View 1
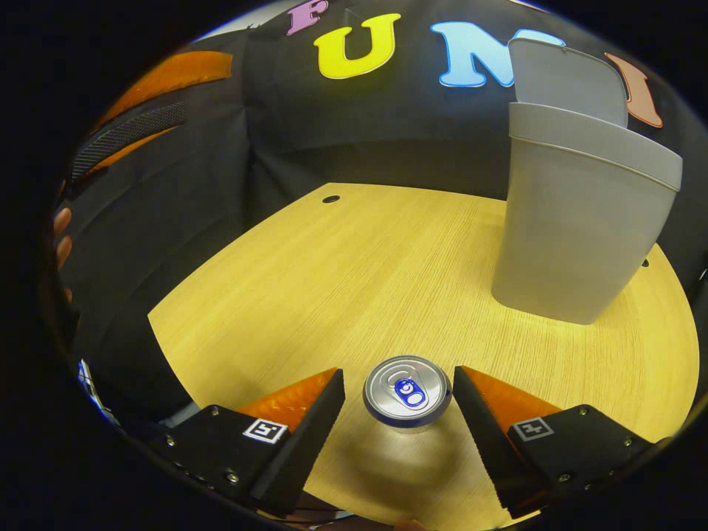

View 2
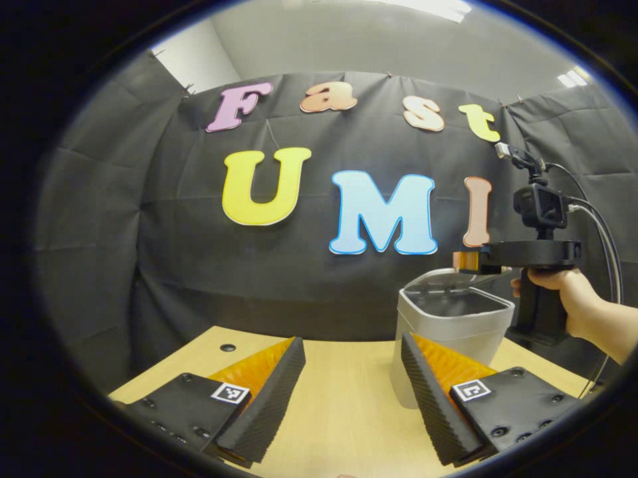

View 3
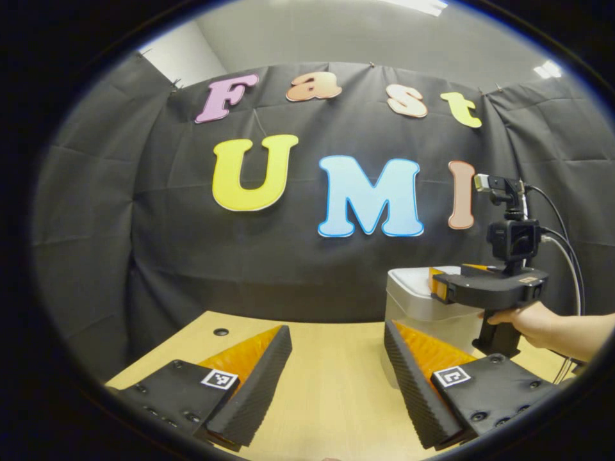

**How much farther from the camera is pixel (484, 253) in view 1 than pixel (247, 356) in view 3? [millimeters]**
276 millimetres

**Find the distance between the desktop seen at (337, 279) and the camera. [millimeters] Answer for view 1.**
396 millimetres

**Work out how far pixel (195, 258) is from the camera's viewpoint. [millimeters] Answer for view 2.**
794 millimetres

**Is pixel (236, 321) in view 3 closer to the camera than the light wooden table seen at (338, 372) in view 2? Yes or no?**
No

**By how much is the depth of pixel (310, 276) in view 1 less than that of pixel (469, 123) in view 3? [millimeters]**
240 millimetres

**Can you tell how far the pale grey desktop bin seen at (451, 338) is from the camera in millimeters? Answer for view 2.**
278 millimetres

